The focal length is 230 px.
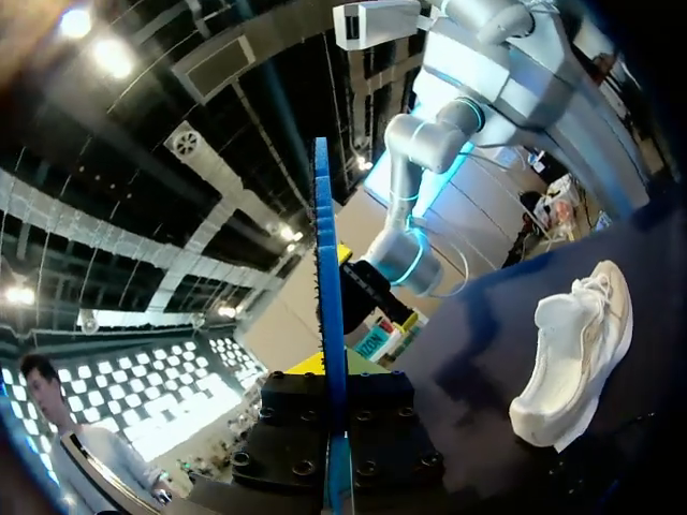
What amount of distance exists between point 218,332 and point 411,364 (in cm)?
763.8

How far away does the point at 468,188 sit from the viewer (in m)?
2.26

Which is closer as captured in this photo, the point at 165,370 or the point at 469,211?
the point at 469,211

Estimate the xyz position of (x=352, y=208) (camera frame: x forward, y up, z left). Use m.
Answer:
(2.366, 0.573, -0.116)

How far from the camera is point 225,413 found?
4894 millimetres

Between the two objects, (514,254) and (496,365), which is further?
(514,254)

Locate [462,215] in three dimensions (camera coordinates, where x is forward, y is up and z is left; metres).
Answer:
(2.246, 0.531, -1.345)

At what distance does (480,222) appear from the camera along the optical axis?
2207mm

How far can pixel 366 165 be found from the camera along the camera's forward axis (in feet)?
21.76

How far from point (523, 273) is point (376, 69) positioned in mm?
5481

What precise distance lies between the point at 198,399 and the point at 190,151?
21.296 ft

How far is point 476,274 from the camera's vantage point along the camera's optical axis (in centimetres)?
214.8

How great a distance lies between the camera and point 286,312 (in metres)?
2.62

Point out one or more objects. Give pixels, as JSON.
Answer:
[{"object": "sneaker", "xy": [573, 349]}]

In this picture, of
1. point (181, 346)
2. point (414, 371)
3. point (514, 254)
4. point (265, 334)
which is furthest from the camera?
point (181, 346)

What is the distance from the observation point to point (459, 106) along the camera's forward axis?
47.0 centimetres

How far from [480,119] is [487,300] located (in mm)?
576

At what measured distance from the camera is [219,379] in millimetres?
5729
